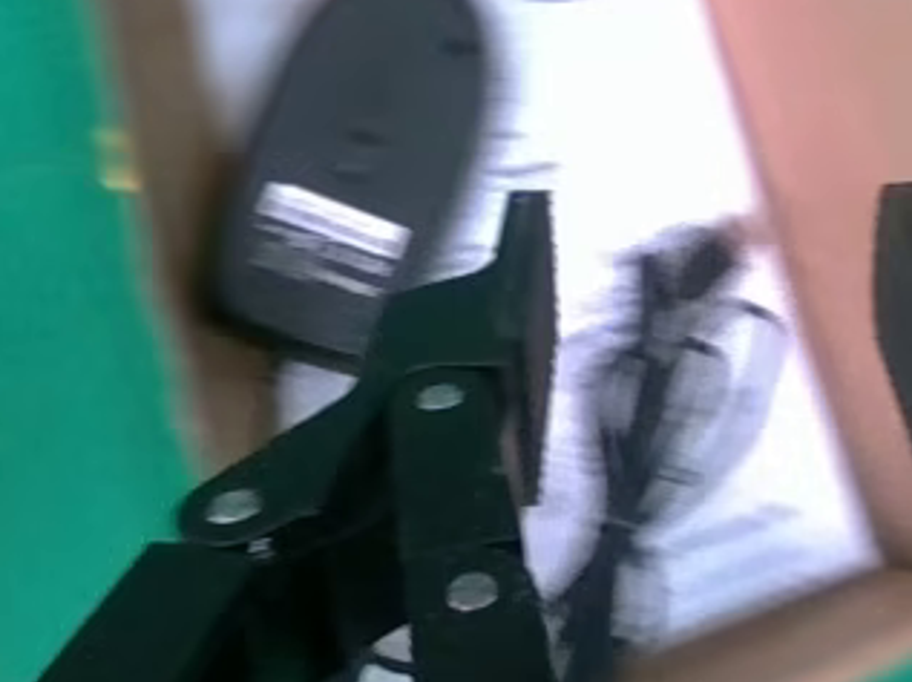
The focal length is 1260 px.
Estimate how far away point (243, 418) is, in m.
0.30
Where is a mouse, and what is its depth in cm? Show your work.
Pixel: (349, 156)
Opposite edges: (259, 110), (459, 207)
Apparent size = √((459 − 259)² + (207 − 110)²) = 222 px
Real size ≈ 5.3 cm
Depth = focal length × real size / apparent size = 1260 × 5.3 / 222 = 30.1 cm
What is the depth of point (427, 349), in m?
0.13
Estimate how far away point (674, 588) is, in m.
0.34
